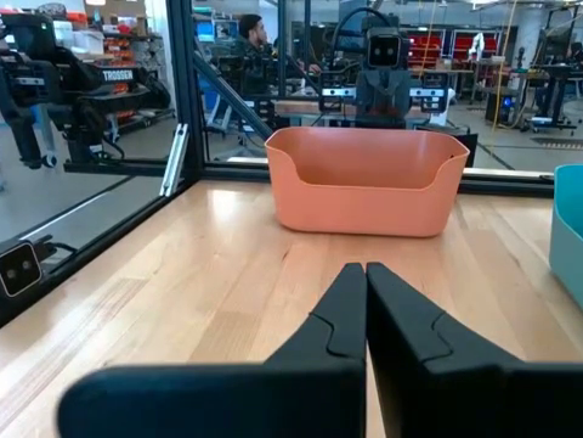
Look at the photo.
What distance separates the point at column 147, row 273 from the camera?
I'd say 46.2 centimetres.
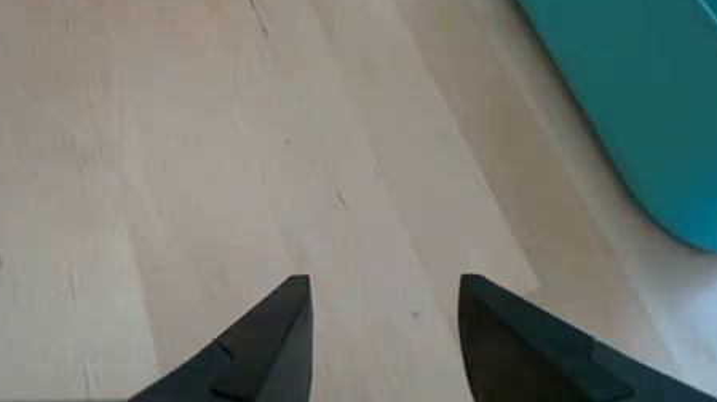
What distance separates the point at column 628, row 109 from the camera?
I'd say 24.6 centimetres.
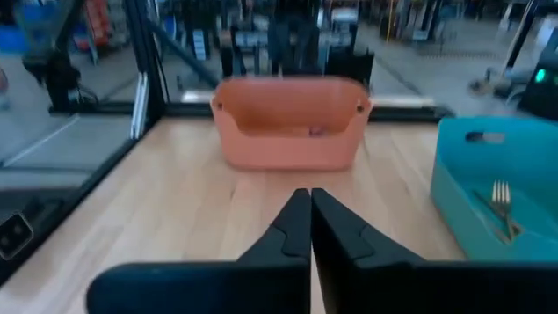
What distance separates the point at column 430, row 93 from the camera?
I'd say 298.8 centimetres.
